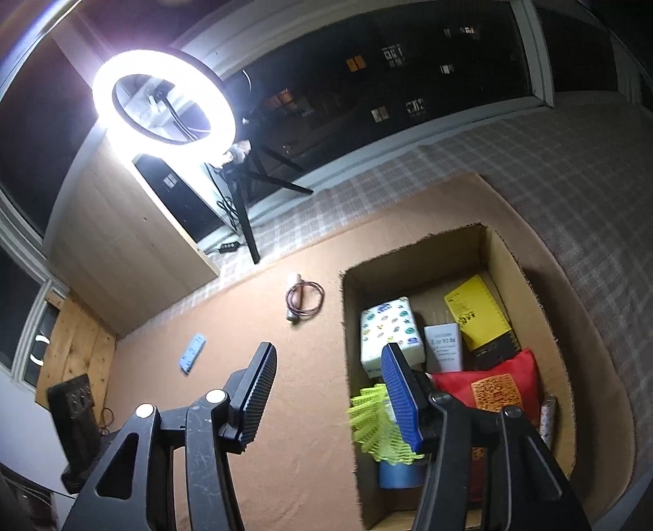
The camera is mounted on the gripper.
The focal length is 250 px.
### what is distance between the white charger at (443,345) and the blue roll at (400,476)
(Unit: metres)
0.123

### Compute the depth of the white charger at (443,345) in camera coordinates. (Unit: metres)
0.209

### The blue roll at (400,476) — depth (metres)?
0.154

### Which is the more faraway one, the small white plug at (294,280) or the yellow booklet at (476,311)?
small white plug

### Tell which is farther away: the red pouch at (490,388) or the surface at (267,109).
surface at (267,109)

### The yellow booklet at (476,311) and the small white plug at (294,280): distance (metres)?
0.249

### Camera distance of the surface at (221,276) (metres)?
0.517

